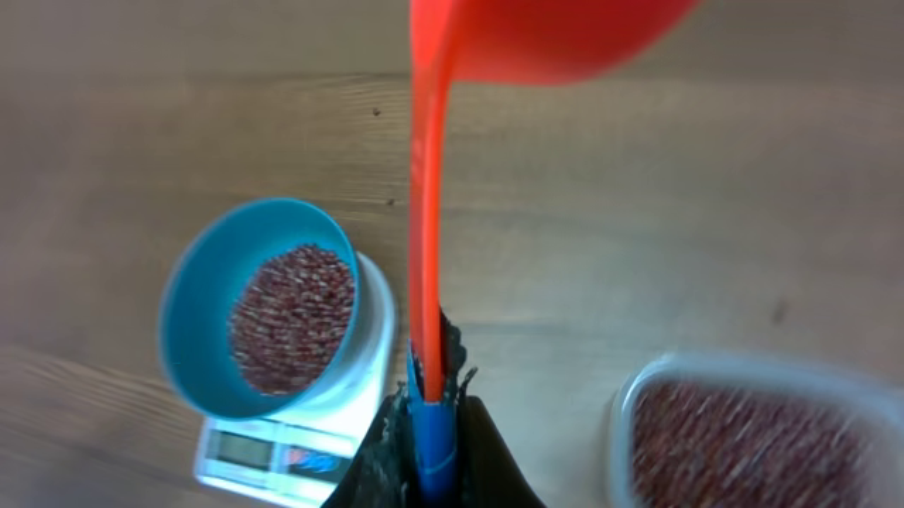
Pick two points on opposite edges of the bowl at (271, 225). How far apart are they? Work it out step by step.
Actual span ≈ 16.7 cm
Edge pixels: (259, 201), (259, 416)
Span in the image = 416 - 201 = 215 px
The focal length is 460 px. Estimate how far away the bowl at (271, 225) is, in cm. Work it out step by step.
Depth = focal length × actual span / span in the image = 460 × 16.7 / 215 = 35.7 cm
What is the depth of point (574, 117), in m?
0.446
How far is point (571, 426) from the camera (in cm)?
35.2
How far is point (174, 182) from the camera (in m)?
0.551
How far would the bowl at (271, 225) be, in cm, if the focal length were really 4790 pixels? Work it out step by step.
Depth = focal length × actual span / span in the image = 4790 × 16.7 / 215 = 372.1 cm
